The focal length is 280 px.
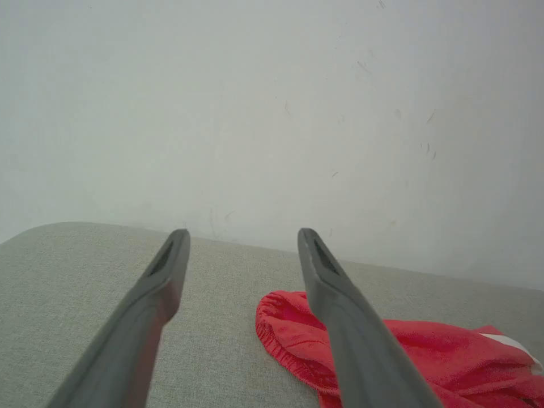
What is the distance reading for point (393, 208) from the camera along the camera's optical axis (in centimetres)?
59.5

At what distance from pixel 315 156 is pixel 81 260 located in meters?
0.422

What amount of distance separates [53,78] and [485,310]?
80.5 cm

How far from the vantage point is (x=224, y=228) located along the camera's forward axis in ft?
1.986

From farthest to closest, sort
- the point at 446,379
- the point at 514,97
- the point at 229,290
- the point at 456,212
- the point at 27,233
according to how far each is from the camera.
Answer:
the point at 456,212 → the point at 514,97 → the point at 27,233 → the point at 229,290 → the point at 446,379

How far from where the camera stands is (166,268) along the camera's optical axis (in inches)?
3.15

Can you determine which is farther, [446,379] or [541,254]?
[541,254]

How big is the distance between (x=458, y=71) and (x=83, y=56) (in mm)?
658

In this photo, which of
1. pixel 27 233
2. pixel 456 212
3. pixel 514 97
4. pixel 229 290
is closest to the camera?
pixel 229 290

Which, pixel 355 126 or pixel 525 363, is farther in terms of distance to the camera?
pixel 355 126

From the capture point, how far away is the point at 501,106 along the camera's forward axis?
51.1 cm

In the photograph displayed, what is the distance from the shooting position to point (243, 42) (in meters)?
0.460

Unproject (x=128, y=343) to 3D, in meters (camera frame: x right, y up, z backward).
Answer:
(-0.032, -0.031, -0.059)

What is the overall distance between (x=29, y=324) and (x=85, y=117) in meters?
0.399

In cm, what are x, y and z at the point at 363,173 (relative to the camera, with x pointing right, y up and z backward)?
(17.9, 6.1, -56.0)

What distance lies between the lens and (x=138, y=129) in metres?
0.512

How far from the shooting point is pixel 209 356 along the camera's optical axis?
0.250 meters

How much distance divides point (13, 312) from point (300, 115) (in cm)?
48.6

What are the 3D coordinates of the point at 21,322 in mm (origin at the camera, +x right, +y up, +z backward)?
(-241, -115, -246)

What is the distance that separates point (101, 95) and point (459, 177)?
0.706m

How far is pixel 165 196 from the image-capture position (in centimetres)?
57.1

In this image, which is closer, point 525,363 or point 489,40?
point 525,363

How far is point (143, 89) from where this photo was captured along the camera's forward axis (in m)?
0.484
